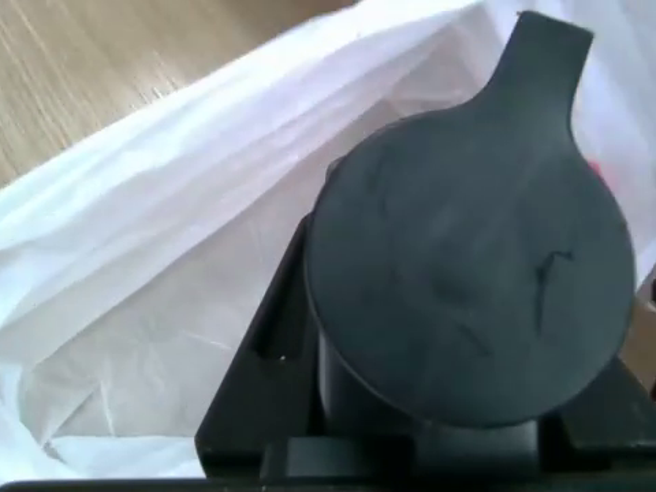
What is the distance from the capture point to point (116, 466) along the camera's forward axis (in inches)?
9.52

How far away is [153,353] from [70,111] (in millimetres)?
155

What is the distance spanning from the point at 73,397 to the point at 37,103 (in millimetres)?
175

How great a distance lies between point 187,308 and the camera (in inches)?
10.90

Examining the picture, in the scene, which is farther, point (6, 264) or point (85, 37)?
point (85, 37)

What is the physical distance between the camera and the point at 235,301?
0.924 feet

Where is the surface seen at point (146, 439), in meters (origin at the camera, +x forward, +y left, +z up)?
(0.250, 0.098, -0.105)

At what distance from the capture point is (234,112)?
0.789 ft

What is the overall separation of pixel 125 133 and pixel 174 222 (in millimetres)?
52

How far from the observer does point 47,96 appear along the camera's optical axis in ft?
0.93

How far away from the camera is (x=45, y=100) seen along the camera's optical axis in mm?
282

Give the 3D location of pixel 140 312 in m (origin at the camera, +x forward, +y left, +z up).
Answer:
(0.271, 0.110, -0.039)

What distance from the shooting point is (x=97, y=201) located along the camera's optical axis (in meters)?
0.23

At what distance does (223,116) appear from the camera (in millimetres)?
240

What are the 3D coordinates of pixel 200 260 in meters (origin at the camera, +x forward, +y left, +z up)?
(0.282, 0.078, -0.009)

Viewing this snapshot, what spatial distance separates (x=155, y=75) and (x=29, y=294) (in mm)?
153

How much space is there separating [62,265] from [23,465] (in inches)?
4.02

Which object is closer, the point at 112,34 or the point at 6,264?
the point at 6,264

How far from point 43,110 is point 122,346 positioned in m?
0.15

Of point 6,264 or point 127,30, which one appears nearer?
point 6,264

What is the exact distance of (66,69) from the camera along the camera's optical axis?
0.960 ft
